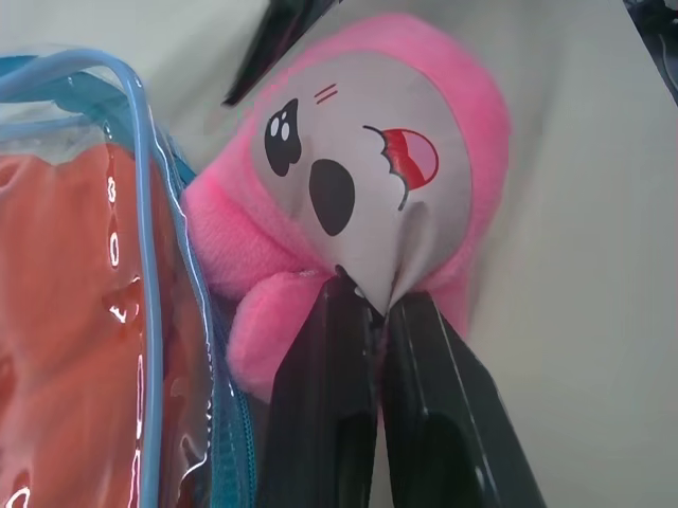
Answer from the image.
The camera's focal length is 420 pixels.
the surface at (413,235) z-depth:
8 cm
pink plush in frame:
Y
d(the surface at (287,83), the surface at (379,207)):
5 cm
